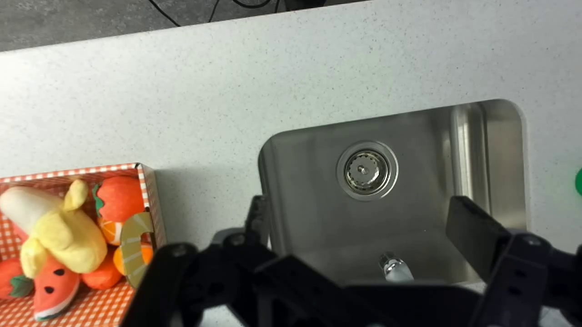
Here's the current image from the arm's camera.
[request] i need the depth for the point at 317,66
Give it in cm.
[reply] 44.4 cm
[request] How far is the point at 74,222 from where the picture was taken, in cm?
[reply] 38.2 cm
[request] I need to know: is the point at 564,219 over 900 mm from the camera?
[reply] no
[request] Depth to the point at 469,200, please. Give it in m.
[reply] 0.147 m
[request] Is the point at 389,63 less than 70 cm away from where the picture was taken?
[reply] yes
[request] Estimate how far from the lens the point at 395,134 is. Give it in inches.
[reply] 24.4 in
